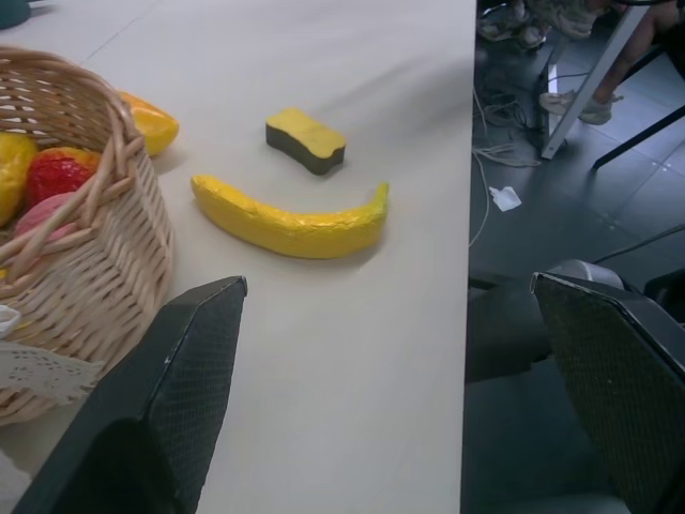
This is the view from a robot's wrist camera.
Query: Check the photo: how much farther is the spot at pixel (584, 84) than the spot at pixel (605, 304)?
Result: 113.6 cm farther.
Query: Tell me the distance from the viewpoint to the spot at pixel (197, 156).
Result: Somewhere near 34.8 cm.
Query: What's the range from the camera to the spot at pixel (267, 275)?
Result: The depth is 28.2 cm.
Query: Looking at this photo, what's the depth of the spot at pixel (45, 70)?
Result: 25.3 cm, roughly.
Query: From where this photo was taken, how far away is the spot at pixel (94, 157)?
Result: Maybe 25.1 cm.
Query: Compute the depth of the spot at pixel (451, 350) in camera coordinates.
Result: About 26.0 cm.
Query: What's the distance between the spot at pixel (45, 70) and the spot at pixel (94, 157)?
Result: approx 6.3 cm
